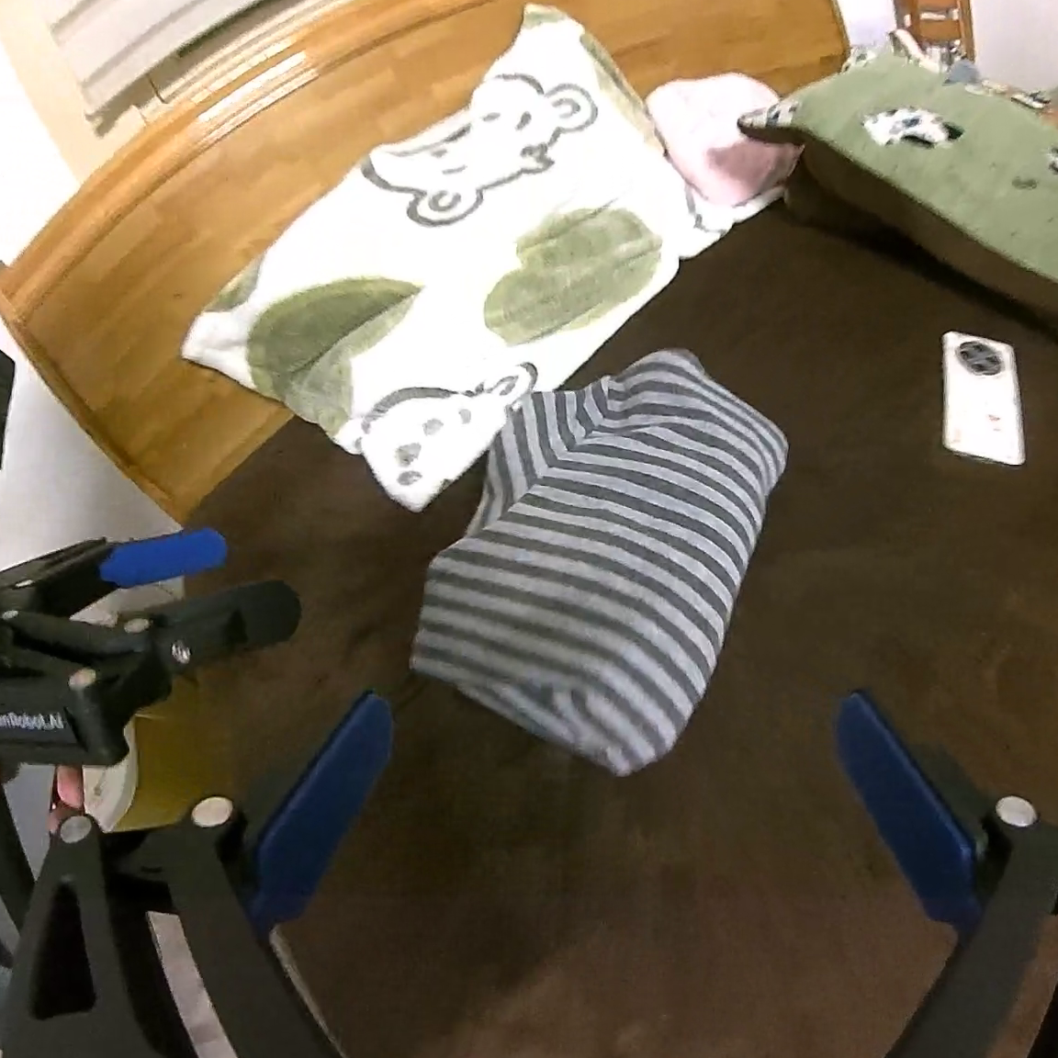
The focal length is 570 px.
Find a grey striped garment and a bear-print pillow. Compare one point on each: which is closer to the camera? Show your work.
Grey striped garment: at (615, 564), depth ≈ 34.1 cm
Bear-print pillow: at (468, 233), depth ≈ 59.8 cm
Comparison: 34.1 < 59.8
Answer: grey striped garment
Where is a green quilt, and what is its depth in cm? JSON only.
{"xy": [1029, 187], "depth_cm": 42.5}
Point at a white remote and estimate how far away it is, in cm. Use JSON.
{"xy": [983, 399], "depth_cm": 45.0}
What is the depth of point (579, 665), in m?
0.317
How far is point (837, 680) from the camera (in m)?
0.368
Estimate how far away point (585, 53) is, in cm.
58.3
